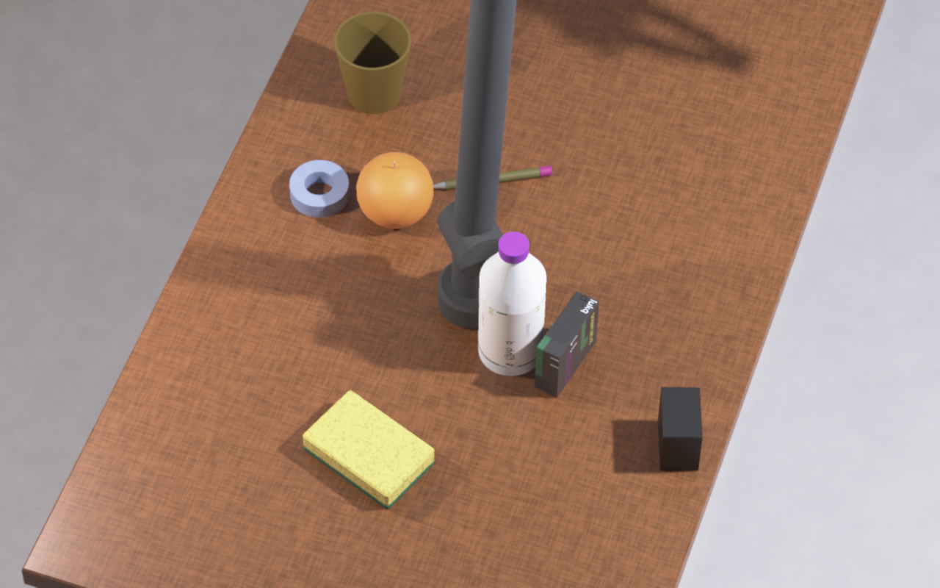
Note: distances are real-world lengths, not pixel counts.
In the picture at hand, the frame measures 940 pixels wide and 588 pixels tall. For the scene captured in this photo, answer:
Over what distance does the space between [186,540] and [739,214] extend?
0.702 meters

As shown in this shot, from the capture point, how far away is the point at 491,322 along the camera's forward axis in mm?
3096

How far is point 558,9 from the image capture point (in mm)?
3457

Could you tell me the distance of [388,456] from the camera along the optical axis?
306.9 centimetres

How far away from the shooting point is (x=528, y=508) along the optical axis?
3065 mm

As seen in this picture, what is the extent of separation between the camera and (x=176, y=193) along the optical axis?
446.1 centimetres

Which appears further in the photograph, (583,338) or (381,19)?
(381,19)

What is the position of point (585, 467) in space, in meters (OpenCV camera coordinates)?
(0.117, 0.174, 3.094)

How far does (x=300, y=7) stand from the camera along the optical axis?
467.6cm

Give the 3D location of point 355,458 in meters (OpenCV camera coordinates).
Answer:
(-0.115, 0.164, 3.067)

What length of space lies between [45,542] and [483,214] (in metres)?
0.543

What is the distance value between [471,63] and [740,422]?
144.5 centimetres

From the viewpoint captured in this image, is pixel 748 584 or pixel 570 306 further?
pixel 748 584

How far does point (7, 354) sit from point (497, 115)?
5.000ft

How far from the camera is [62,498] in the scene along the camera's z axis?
3067 mm

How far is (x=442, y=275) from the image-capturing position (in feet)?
10.469

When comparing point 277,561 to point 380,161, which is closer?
point 277,561
